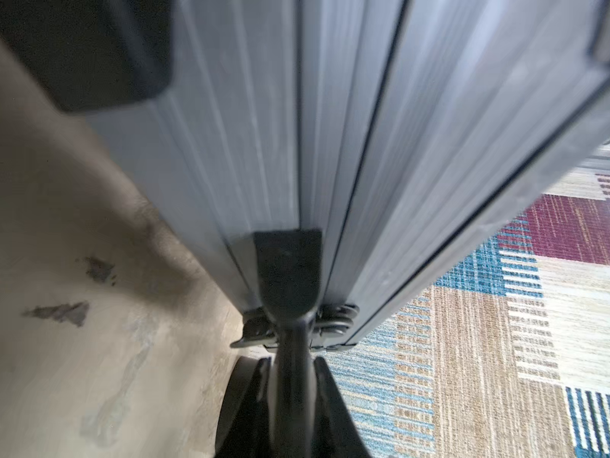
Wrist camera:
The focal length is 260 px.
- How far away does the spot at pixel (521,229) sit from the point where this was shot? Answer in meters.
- ~0.516 m.
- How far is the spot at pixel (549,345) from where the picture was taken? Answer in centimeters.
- ~44.0 cm.
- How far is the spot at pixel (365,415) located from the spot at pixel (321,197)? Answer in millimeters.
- ~466 mm.
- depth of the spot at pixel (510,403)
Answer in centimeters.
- ~41.4 cm.
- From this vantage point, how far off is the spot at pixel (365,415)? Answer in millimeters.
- ~417 mm.
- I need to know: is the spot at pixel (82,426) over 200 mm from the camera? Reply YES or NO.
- NO.
